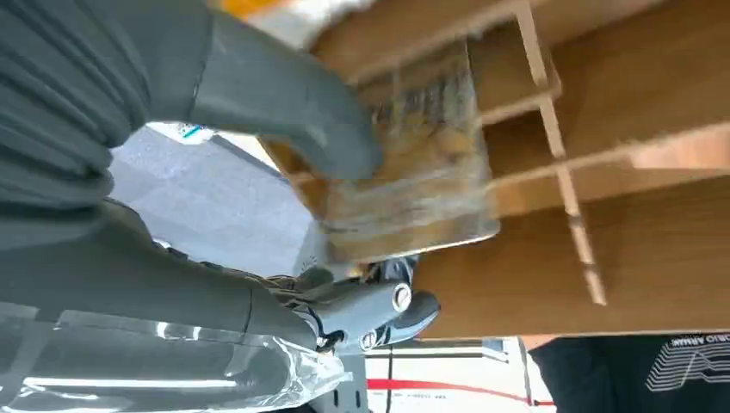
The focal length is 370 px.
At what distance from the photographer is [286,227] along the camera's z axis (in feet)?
7.71

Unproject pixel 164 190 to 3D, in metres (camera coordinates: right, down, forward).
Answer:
(-1.087, -0.101, 2.004)

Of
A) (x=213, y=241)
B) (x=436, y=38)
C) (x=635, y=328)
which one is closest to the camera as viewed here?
(x=436, y=38)

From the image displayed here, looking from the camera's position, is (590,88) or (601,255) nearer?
(590,88)

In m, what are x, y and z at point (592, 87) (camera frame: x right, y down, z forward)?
(0.078, -0.042, 0.128)

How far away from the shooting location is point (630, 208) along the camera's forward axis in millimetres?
170

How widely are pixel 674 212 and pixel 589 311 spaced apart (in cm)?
5.6

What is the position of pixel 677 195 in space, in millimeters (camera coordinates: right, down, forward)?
(137, -6, 162)

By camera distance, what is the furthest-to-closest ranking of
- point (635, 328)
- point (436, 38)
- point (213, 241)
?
point (213, 241) > point (635, 328) > point (436, 38)

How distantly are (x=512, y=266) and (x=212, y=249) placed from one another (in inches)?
113.26

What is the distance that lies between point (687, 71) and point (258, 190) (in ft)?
6.39

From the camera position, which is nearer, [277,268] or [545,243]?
[545,243]

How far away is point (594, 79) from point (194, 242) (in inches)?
113.57

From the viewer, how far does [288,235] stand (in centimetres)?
246.3

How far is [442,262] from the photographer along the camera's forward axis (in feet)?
0.71

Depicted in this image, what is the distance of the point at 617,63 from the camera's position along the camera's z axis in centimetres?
12.6

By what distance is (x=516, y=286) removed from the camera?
18.6cm

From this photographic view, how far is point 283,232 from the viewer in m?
2.43

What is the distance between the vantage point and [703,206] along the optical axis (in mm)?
154

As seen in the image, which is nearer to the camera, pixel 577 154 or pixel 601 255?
pixel 577 154

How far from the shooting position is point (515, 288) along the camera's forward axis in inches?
7.35

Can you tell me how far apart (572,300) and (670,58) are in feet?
0.34

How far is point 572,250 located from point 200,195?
2.12 metres
